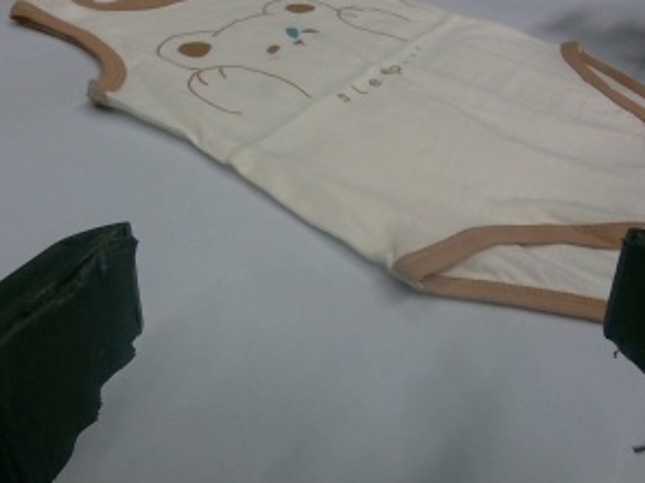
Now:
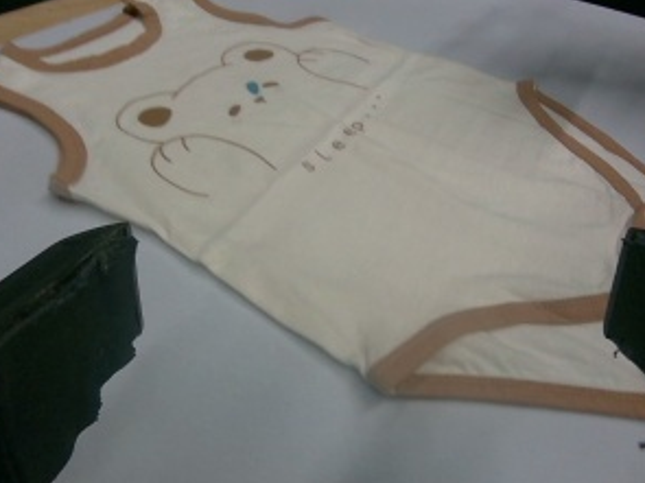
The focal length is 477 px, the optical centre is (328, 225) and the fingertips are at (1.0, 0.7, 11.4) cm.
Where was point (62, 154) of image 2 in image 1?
[102, 72]
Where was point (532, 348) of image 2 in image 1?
[570, 265]
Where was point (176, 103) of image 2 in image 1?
[216, 40]
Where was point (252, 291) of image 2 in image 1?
[279, 192]
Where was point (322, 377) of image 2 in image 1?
[347, 271]
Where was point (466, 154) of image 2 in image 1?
[506, 98]
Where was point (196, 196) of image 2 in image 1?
[229, 112]
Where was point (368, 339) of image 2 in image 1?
[397, 240]
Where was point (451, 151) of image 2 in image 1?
[491, 95]
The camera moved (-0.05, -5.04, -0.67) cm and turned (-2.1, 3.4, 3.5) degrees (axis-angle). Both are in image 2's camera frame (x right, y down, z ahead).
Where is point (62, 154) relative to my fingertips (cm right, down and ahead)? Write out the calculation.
Match in image 1: (102, 72)
Lens distortion: small
Without the rotation = (102, 72) rotated by (2.1, -3.4, -3.5) degrees = (53, 63)
Shift in y = 63 − 154 = -91 px
Pixels from centre = 63 − 225 = -162 px
Depth = (focal length × move down − pixels from centre × move ahead) ÷ shift = (477 × (-5.04) − (-162) × (-0.67)) ÷ (-91) = (-2404.08 − 108.54) ÷ (-91) = -2512.62 ÷ (-91) = 27.6 cm
Right of the camera = (x − centre x) × depth ÷ focal length = (62 − 328) × 27.6 ÷ 477 = -15.4 cm
Down from the camera = (y − centre y) × depth ÷ focal length = (154 − 225) × 27.6 ÷ 477 = -4.1 cm
Offset = (right, down, depth) − fingertips = (-15.4, -4.1, 27.6) − (1.0, 0.7, 11.4) = (-16.4, -4.8, 16.2) cm
Between the fingers? no
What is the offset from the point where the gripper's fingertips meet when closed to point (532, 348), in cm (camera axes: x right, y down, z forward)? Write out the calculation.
Match in image 1: (570, 265)
Lens distortion: small
Without the rotation = (570, 265) rotated by (2.1, -3.4, -3.5) degrees = (536, 233)
Shift in y = 233 − 348 = -115 px
Pixels from centre = 233 − 225 = 8 px
Depth = (focal length × move down − pixels from centre × move ahead) ÷ shift = (477 × (-5.04) − 8 × (-0.67)) ÷ (-115) = (-2404.08 − (-5.36)) ÷ (-115) = -2398.72 ÷ (-115) = 20.9 cm
Right of the camera = (x − centre x) × depth ÷ focal length = (532 − 328) × 20.9 ÷ 477 = 8.9 cm
Down from the camera = (y − centre y) × depth ÷ focal length = (348 − 225) × 20.9 ÷ 477 = 5.4 cm
Offset = (right, down, depth) − fingertips = (8.9, 5.4, 20.9) − (1.0, 0.7, 11.4) = (7.9, 4.7, 9.5) cm
Between the fingers? no
